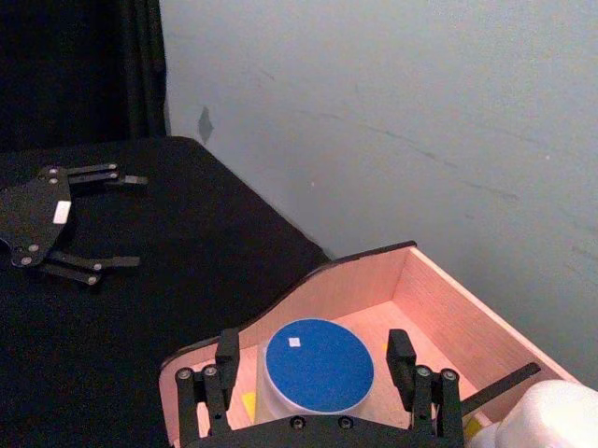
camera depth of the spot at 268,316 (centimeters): 24
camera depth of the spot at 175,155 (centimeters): 70
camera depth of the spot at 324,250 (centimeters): 49
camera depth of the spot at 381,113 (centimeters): 36
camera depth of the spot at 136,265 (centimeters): 26
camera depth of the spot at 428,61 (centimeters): 30
